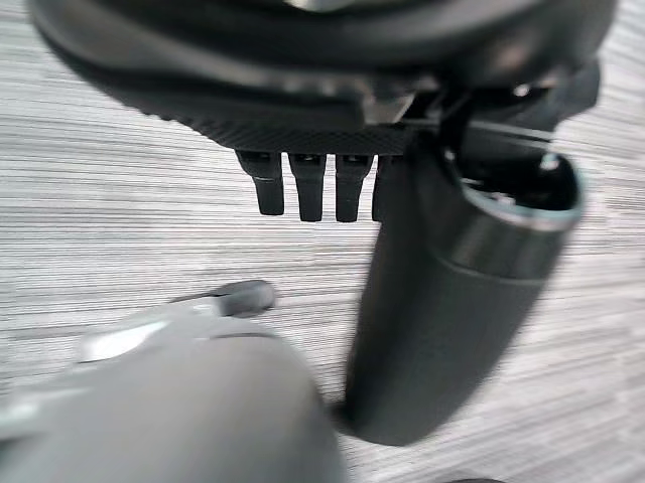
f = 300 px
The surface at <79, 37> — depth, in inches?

1.7 in or so.

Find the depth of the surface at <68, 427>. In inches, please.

That's 4.2 in.

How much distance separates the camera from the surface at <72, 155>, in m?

Somewhere near 0.532 m.

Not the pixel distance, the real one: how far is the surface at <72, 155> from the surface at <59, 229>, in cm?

13.2 cm or so.

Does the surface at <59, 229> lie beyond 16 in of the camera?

Yep

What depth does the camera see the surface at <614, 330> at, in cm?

The depth is 94.5 cm.

